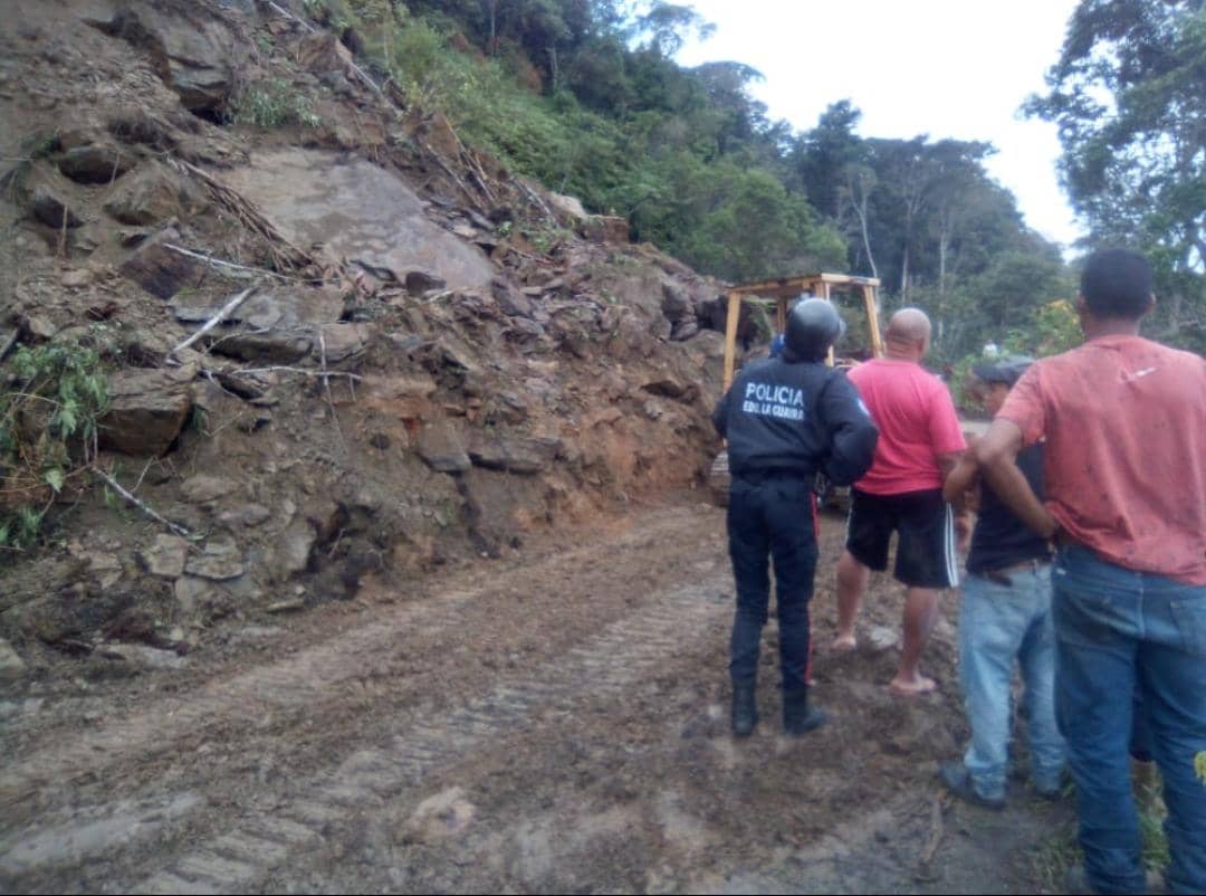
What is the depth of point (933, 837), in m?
3.64
